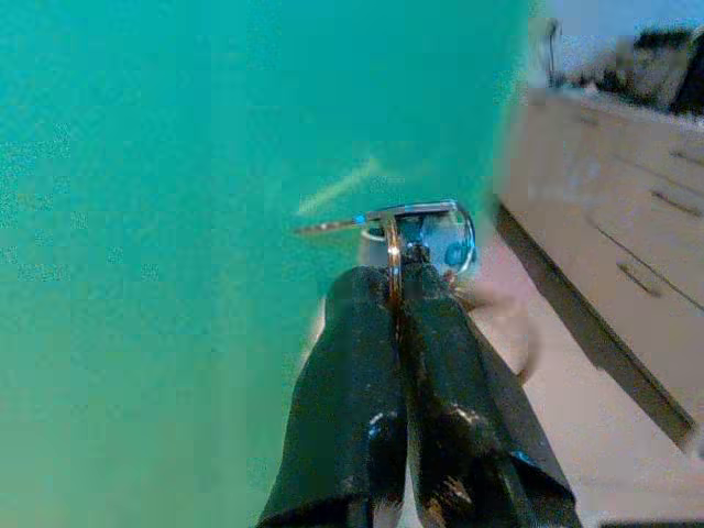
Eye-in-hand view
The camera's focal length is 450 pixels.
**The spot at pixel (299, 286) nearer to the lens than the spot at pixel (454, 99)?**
no

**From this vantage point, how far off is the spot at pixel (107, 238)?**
around 127 mm

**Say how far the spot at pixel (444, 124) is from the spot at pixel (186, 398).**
around 125 mm

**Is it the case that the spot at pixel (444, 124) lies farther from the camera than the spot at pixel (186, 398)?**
no

